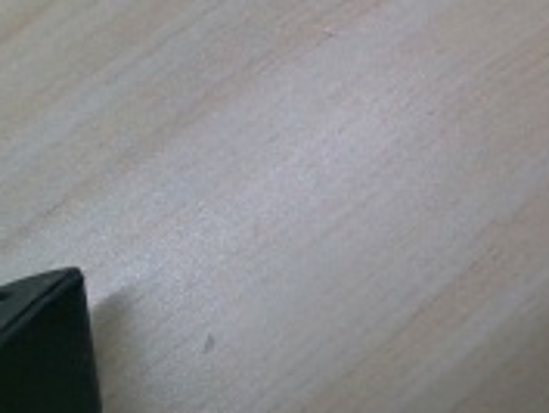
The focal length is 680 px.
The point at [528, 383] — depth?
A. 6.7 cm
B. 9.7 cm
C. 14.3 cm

B.

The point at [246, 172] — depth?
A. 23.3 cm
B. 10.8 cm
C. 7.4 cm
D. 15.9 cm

B.

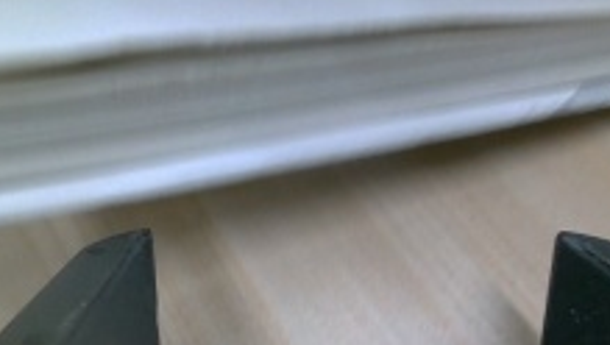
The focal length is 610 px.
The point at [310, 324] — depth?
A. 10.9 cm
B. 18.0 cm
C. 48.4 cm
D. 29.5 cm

A.

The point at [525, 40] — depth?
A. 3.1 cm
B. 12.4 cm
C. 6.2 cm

B.

